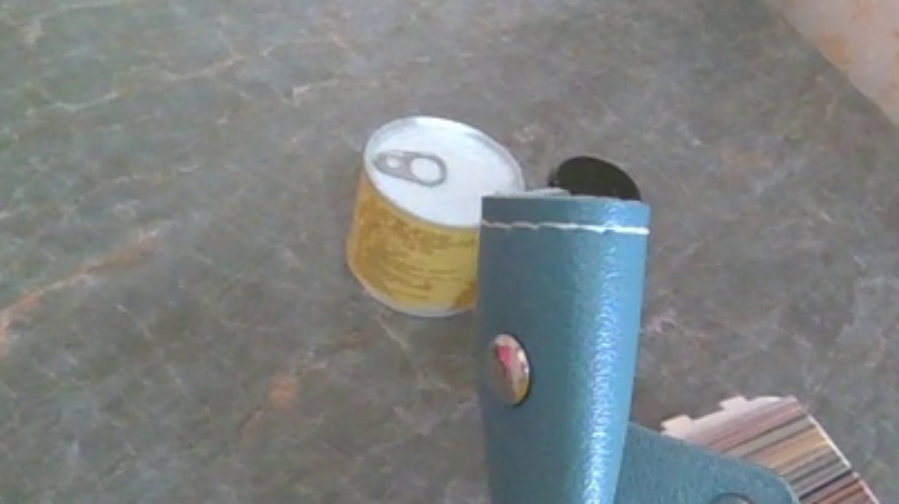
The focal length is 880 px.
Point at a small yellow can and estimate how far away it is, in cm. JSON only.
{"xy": [431, 212], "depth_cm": 38.8}
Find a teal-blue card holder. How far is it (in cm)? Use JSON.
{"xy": [563, 386], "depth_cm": 7.8}
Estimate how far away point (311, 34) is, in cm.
54.2
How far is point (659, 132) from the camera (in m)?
0.599
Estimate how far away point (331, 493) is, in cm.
35.6
